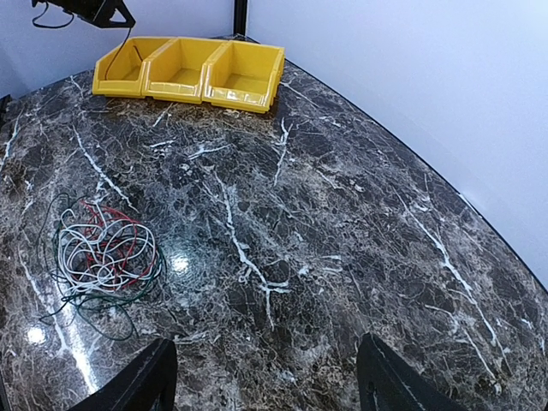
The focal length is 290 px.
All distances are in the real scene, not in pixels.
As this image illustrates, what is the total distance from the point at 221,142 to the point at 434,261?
36.2 centimetres

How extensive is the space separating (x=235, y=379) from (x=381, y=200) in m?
0.308

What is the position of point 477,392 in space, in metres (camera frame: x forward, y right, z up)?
(0.235, 0.249, -0.220)

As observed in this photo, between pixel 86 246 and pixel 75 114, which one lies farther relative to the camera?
pixel 75 114

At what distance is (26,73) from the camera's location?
0.535m

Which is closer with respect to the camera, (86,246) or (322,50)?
(86,246)

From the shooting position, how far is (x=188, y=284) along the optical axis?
11.93 inches

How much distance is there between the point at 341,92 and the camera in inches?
24.53

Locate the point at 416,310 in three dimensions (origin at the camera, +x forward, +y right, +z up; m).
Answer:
(0.303, 0.179, -0.124)

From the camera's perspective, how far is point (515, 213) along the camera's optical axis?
0.377 m

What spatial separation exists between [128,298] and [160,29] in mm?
750

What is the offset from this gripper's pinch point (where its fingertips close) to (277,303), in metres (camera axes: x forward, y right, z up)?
(0.206, 0.012, -0.051)

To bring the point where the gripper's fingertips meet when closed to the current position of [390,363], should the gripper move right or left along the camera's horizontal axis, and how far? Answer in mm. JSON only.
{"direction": "right", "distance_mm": 37}

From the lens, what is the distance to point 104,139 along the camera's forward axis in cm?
44.1

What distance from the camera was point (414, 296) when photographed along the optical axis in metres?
0.315

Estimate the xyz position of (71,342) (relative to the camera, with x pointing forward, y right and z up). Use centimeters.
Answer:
(24.0, -20.5, -14.4)

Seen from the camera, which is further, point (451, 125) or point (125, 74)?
point (125, 74)

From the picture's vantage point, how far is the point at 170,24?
0.705 m

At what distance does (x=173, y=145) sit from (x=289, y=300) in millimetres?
296

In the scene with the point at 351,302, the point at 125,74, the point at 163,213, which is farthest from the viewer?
the point at 125,74

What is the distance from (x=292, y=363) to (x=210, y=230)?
0.180m

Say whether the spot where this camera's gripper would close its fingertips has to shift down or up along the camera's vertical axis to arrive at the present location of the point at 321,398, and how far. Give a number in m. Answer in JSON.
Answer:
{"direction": "down", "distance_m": 0.134}

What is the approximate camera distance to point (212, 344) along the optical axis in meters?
0.265

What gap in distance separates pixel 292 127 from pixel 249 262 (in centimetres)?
26.9

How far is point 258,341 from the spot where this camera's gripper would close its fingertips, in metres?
0.197

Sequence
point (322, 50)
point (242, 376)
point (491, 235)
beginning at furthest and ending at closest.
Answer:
point (322, 50) > point (491, 235) > point (242, 376)

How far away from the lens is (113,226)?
338 millimetres
